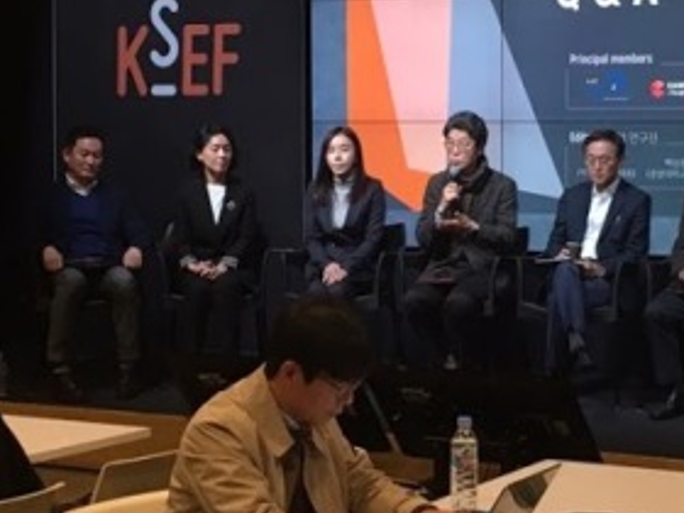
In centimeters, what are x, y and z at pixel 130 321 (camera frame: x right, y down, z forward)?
(-102, 31, 905)

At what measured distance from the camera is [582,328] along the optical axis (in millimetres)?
8199

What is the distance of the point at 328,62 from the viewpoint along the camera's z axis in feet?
32.3

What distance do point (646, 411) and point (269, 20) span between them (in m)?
3.35

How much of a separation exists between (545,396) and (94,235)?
17.4 ft

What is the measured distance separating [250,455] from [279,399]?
0.12 m

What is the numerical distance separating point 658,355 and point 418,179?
2123 mm

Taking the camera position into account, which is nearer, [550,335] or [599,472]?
[599,472]

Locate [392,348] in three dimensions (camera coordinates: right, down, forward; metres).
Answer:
(0.24, 0.44, 8.78)

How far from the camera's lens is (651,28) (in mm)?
8892

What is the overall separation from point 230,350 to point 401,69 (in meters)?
1.79

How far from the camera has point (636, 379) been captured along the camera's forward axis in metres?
8.67

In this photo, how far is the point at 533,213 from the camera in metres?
9.30

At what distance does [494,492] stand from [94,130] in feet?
18.9

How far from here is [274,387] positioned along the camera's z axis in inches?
137

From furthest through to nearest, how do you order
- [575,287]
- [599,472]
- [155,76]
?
1. [155,76]
2. [575,287]
3. [599,472]

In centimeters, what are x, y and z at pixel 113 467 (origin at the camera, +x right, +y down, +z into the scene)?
(-54, 50, 447)

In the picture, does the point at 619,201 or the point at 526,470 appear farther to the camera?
the point at 619,201

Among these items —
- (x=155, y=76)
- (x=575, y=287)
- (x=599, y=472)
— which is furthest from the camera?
(x=155, y=76)

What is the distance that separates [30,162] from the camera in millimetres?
11178

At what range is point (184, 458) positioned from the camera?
345cm

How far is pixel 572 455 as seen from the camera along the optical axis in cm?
442
